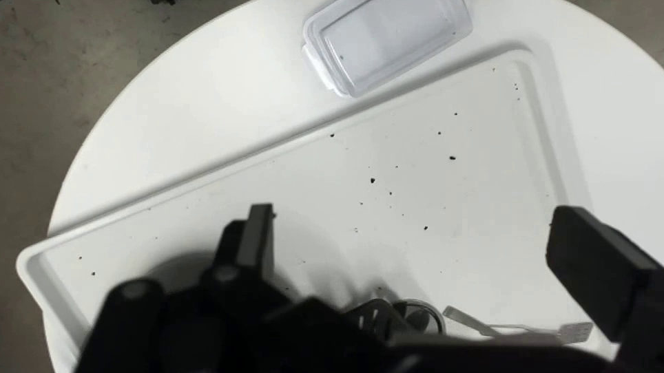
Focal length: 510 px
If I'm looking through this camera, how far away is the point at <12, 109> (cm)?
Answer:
127.4 cm
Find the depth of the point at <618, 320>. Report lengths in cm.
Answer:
13.2 cm
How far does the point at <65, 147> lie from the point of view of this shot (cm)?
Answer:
130.9 cm
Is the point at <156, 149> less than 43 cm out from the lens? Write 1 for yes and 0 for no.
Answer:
0
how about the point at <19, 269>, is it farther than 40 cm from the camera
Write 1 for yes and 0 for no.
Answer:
1
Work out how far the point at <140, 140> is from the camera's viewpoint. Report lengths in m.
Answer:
0.585 m
